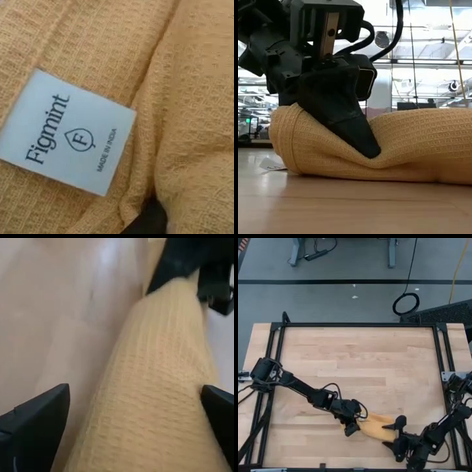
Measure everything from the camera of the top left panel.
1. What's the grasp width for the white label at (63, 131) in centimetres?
3.5 cm
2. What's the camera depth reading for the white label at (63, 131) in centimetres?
9.9 cm
